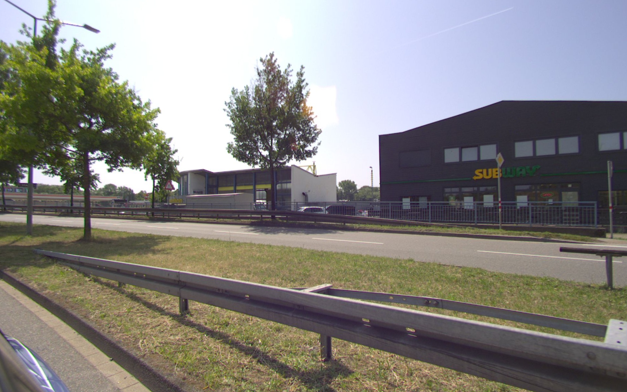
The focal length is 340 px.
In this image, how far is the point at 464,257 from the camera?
8506mm

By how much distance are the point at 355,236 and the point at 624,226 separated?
1508 cm

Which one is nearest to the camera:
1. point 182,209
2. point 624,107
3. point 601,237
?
point 601,237

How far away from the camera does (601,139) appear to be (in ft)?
68.7

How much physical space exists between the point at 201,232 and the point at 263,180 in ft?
77.7

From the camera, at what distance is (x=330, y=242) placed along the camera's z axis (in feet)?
40.1

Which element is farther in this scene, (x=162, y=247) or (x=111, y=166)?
(x=111, y=166)

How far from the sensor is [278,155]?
19897mm

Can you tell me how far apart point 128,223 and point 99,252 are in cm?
1575

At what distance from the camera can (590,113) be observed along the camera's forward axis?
21146 mm

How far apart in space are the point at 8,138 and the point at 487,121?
25.7m

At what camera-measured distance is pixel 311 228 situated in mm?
17368

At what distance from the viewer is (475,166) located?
24.3 m

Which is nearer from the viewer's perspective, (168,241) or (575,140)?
(168,241)

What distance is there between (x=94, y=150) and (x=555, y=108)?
25.4m

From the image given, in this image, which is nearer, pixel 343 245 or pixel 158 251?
pixel 158 251

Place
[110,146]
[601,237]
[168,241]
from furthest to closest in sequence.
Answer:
1. [601,237]
2. [168,241]
3. [110,146]

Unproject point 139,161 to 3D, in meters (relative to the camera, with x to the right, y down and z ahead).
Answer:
(-6.84, -1.33, 13.18)

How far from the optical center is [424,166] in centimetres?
2614

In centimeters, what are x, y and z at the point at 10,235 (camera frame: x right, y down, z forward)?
(-1297, 164, 1422)

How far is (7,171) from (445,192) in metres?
27.9

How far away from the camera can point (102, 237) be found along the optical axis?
1261 cm

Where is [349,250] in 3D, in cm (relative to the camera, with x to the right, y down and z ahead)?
(104, 155, 995)
